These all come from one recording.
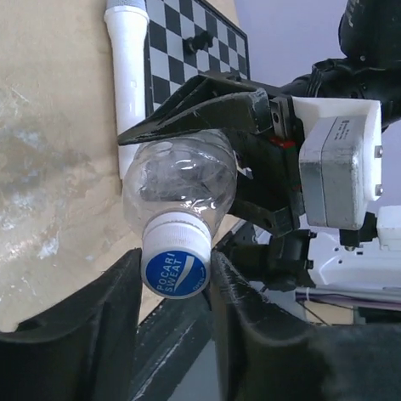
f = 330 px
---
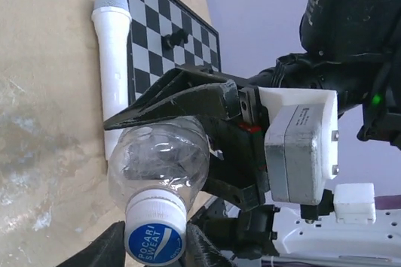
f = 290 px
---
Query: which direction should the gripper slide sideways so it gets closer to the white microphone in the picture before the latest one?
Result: left
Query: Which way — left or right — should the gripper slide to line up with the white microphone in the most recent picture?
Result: left
